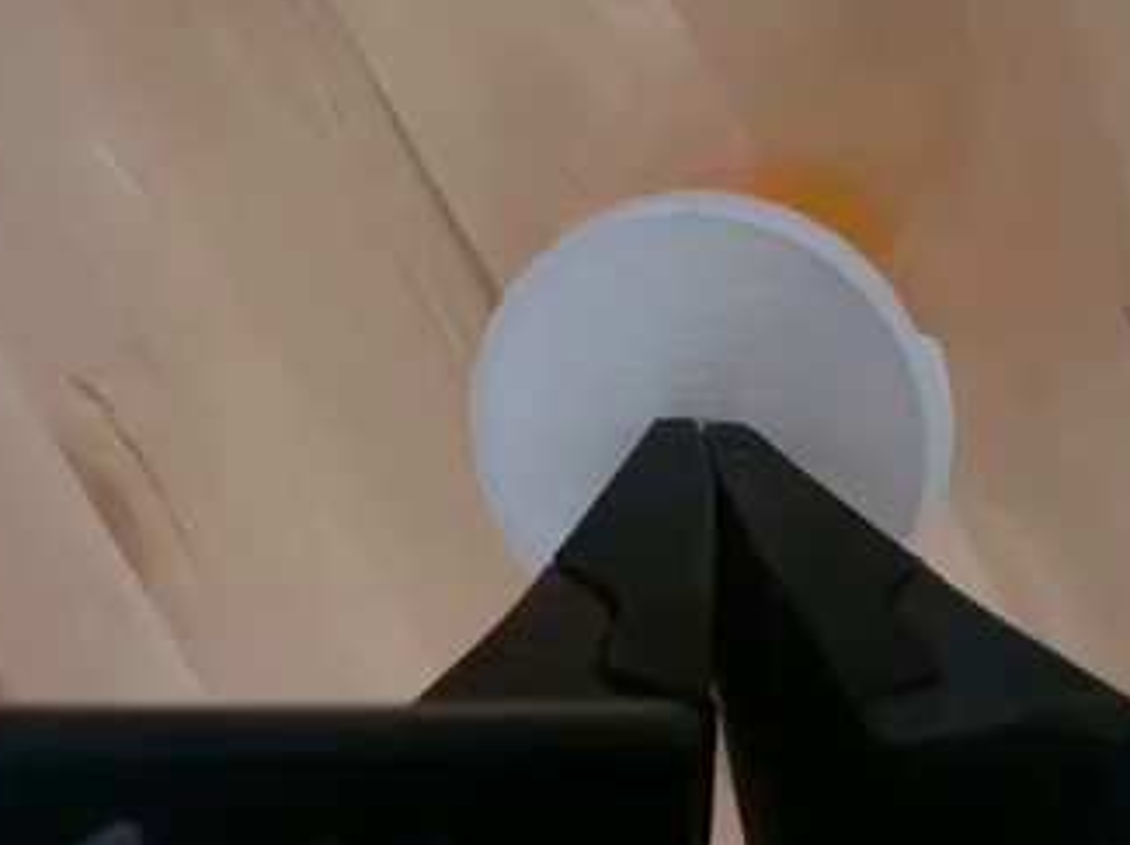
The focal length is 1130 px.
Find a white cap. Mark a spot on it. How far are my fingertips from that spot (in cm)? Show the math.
Where the fingertips would meet: at (718, 464), depth ≈ 10.9 cm
White cap: at (704, 311), depth ≈ 10.9 cm
Ahead = object depth - fingertip depth = 10.9 - 10.9 = 0.0 cm
Right of the fingertips ≈ -0.1 cm
Down from the fingertips ≈ -1.5 cm
Total distance = sqrt(ahead^2 + right^2 + down^2) = sqrt(0.0^2 + (-0.1)^2 + (-1.5)^2) = 1.5 cm
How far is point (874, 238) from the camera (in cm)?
15.1
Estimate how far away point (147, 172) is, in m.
0.170
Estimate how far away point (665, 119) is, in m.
0.153
